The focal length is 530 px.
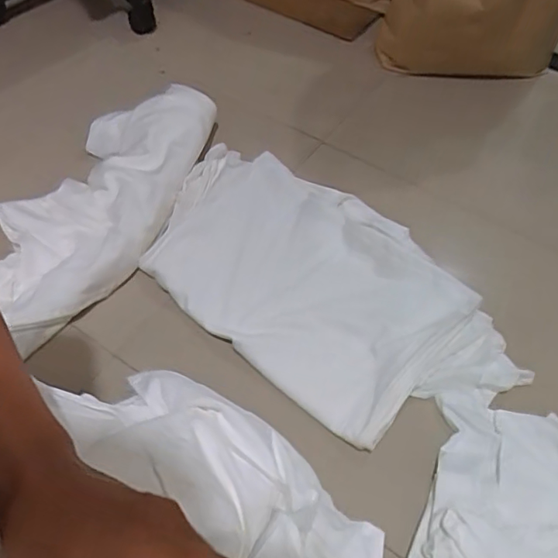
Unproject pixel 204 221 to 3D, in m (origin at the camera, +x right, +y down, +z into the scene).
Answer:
(-0.128, -0.099, 0.910)

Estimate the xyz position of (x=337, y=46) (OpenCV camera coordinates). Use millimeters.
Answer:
(142, -561, 1282)

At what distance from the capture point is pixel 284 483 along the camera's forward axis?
1.366ft

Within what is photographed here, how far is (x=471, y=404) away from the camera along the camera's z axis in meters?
0.752

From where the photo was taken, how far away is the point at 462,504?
0.664 m

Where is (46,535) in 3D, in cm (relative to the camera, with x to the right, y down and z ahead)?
(-11.4, 12.6, 26.0)

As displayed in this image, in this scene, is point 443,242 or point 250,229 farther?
point 443,242

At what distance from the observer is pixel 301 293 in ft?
2.771

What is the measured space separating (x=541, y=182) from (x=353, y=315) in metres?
0.612

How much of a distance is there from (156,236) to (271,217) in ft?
0.650

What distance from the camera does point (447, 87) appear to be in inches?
48.29

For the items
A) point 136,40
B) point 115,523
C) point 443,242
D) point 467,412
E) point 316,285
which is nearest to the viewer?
point 115,523

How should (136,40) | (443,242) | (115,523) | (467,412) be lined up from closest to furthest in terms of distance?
(115,523) → (467,412) → (443,242) → (136,40)

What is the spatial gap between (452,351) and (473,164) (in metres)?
0.521

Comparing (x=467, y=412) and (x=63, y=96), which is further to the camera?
(x=63, y=96)

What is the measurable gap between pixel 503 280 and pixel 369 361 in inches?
16.70

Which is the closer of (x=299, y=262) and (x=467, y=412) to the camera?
(x=467, y=412)

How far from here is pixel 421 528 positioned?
65.5cm

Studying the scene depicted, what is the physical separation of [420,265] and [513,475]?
332 mm

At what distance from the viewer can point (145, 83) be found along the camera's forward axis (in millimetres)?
1249

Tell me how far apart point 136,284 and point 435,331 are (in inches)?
19.00

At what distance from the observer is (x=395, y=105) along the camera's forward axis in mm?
1342

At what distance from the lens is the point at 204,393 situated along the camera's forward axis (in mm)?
458
